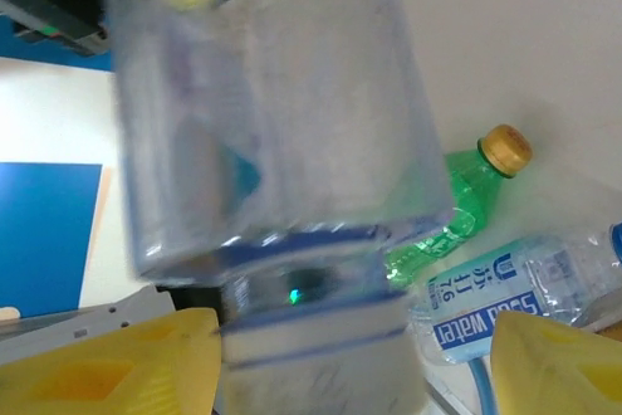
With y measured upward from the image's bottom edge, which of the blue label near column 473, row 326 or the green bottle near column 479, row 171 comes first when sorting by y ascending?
the blue label

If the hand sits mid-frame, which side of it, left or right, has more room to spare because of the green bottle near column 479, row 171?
left

